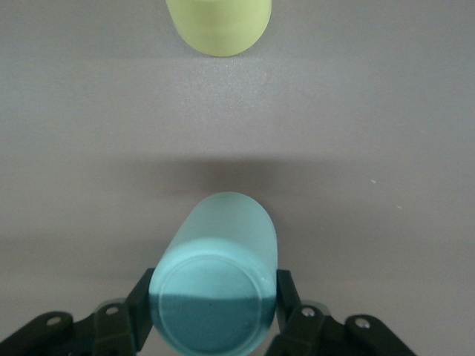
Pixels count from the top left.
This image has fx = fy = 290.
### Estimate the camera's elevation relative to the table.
22.9 cm

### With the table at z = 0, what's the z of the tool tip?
7.8 cm

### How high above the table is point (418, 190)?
0.0 cm

